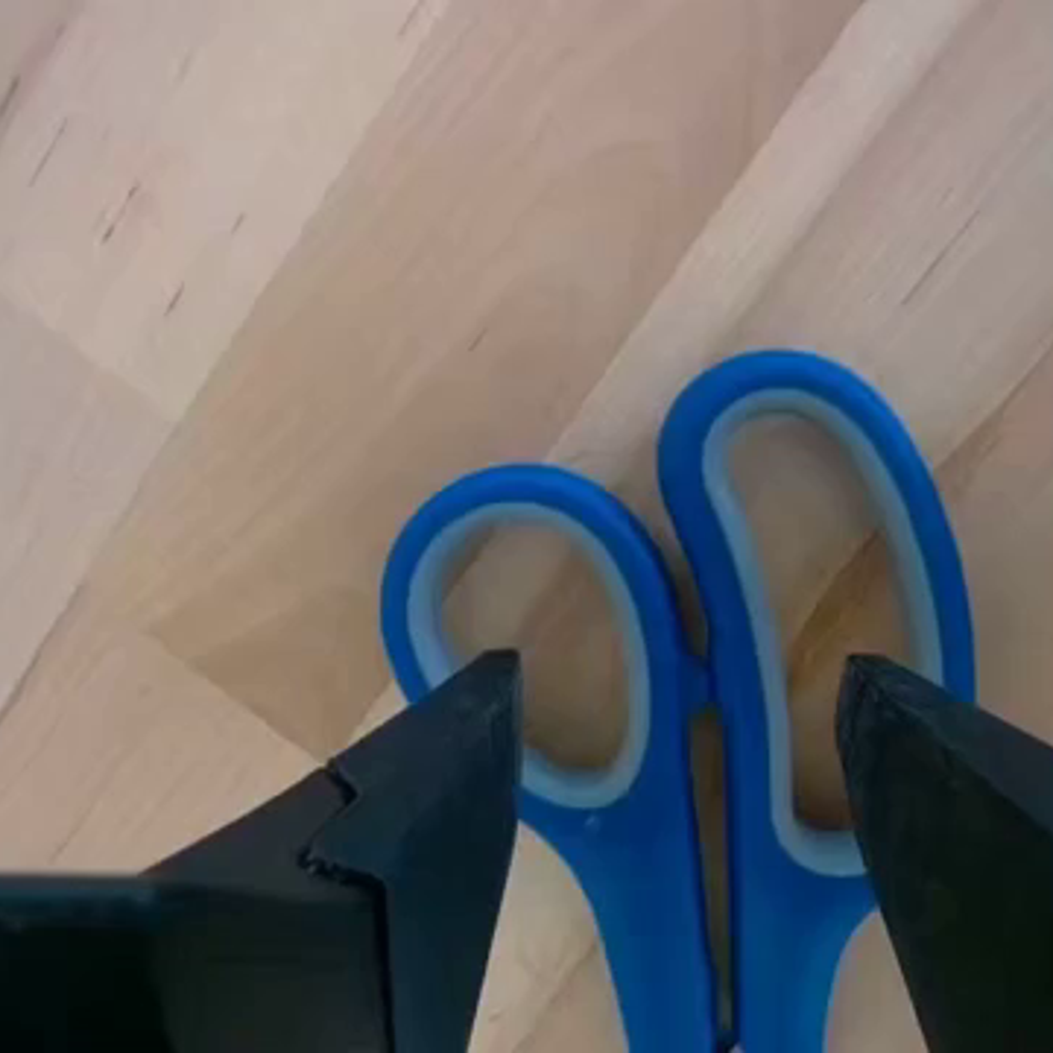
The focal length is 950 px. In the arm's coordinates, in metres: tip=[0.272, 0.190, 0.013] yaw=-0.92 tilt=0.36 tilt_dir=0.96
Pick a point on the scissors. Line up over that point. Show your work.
Scissors: pixel (612, 814)
Spot straight below the gripper: (681, 684)
Error right in the picture ≈ -0.008 m
Error up in the picture ≈ -0.018 m
Picture right, in the arm's axes = (cos(yaw), sin(yaw)) = (cos(-0.92), sin(-0.92)) = (0.606, -0.796)
Picture up, in the arm's axes = (-sin(yaw), cos(yaw)) = (0.796, 0.606)
Move = error right * picture right + error up * picture up = -0.008 * (0.606, -0.796) + (-0.018) * (0.796, 0.606) = (-0.019, -0.005) m
New position = tip + move = (0.272, 0.190) + (-0.019, -0.005) = (0.253, 0.185) m
Distance to move = sqrt((-0.019)^2 + (-0.005)^2) = 0.01965 m
Lined up to begin with (within 0.02 m)? 0.01965 < 0.02, so yes
